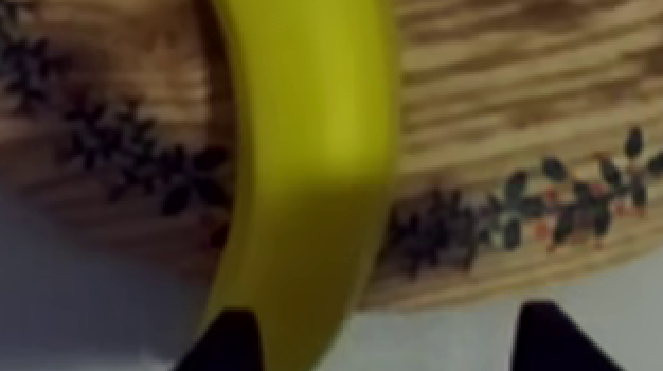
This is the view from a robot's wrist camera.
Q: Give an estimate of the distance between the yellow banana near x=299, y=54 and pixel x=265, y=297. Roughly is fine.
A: The distance is about 50 millimeters.
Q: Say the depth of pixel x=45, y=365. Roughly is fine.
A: 206 millimeters from the camera.
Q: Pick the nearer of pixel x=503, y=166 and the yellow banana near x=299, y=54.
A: I'd say the yellow banana near x=299, y=54.
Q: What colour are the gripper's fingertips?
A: The gripper's fingertips are black.
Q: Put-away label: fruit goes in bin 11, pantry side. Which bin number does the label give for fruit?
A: The label says fruit goes in bin 11.
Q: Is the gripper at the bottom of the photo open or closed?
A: Open, fingers apart
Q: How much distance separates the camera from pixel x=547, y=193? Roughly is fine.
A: 208 millimeters from the camera.
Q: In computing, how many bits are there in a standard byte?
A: Eight bits
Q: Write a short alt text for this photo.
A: A blurry close-up of a banana in front of a round-edged wooden surface decorated with leaves and berries.
